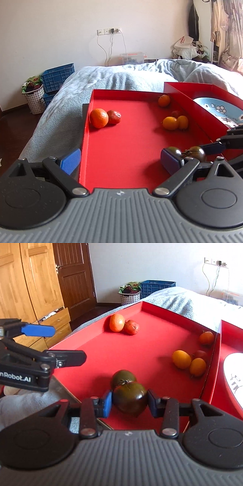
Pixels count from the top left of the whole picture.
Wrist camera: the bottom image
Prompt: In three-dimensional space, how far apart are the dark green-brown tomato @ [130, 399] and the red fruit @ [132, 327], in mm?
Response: 210 millimeters

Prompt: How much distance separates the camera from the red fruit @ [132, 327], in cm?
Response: 30.0 centimeters

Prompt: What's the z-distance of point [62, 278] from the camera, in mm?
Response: 1708 millimeters

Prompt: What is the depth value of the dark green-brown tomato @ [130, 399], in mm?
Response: 124 millimeters

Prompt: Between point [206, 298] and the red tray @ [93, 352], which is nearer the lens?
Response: The red tray @ [93, 352]

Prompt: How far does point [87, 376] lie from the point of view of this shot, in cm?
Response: 22.8 centimeters

